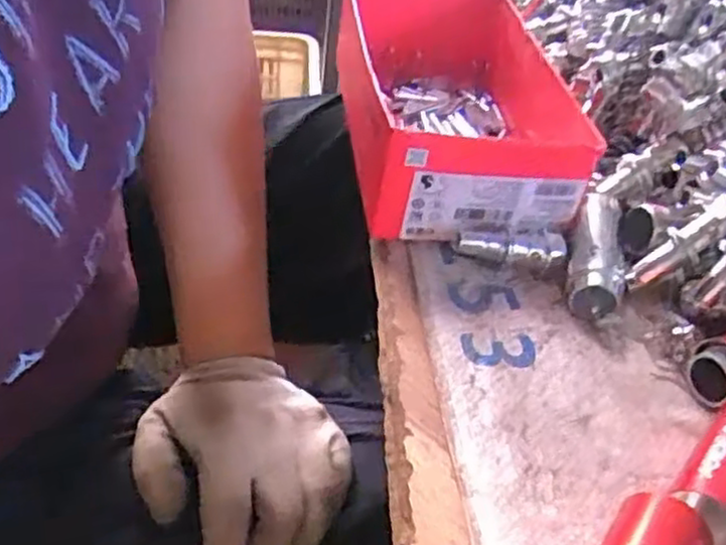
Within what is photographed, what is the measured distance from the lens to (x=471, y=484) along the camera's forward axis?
0.862ft

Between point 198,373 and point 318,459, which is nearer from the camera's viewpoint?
point 318,459

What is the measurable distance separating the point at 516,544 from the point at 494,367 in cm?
7.9

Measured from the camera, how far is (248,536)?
35.2 cm

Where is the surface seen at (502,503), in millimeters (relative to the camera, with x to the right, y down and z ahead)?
(48, 80, 259)

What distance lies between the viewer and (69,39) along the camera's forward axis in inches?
10.47

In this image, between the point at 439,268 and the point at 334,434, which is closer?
the point at 439,268

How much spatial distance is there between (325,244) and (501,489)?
0.683 m

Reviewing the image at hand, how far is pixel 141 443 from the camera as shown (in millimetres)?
380

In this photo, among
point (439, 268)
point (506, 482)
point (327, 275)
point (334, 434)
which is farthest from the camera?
point (327, 275)

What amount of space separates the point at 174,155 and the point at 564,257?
0.701 feet

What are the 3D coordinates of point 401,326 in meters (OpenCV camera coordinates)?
(0.016, 0.023, 0.319)

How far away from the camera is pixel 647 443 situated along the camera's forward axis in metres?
0.285

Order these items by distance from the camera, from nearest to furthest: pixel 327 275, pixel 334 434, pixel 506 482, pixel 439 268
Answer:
pixel 506 482 < pixel 439 268 < pixel 334 434 < pixel 327 275

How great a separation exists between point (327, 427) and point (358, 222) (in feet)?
1.743

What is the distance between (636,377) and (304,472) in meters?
0.163

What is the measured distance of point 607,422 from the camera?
29.1cm

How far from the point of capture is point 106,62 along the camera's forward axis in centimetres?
28.4

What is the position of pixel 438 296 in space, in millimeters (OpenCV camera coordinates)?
(34, 11, 337)

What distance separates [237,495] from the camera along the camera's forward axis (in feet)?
1.168

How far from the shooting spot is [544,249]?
0.350m

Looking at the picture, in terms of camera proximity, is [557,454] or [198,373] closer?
[557,454]
